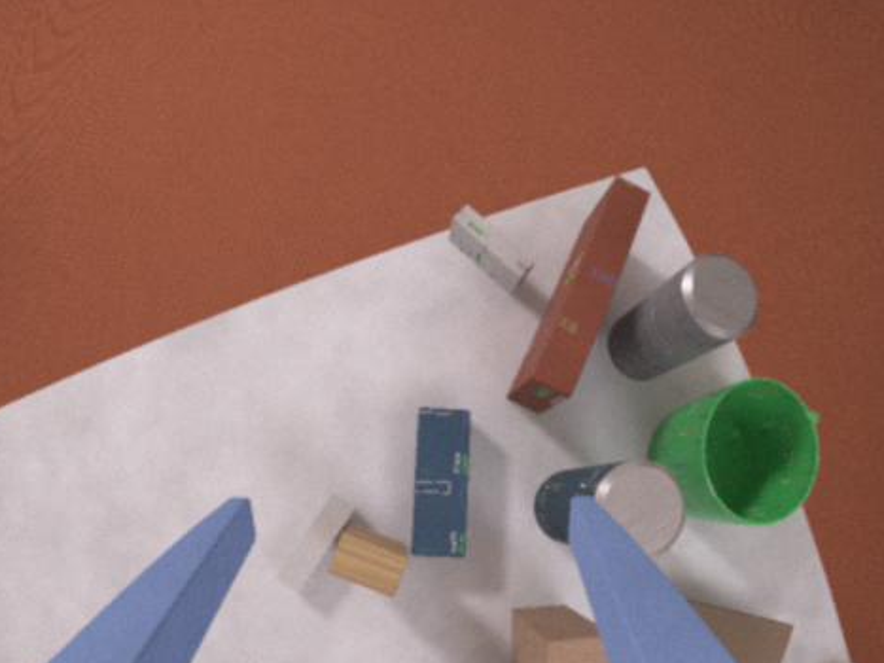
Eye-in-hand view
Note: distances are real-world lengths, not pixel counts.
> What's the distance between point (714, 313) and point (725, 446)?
About 16.7 cm
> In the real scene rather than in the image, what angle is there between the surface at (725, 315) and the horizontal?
About 0 deg
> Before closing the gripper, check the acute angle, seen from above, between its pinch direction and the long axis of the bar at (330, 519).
About 56 deg
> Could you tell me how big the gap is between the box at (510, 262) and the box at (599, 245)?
About 2.4 cm
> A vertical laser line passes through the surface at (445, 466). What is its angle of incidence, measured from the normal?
About 0 deg
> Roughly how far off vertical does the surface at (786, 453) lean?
About 1 deg
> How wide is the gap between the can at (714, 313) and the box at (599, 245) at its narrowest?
About 2.4 cm
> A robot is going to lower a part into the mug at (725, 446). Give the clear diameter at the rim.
About 9.2 cm
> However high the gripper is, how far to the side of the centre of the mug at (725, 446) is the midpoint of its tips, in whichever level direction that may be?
About 23.1 cm
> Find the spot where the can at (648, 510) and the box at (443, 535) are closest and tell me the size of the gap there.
About 5.0 cm
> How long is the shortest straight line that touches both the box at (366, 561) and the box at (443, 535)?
About 0.4 cm
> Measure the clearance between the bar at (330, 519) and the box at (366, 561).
About 0.4 cm
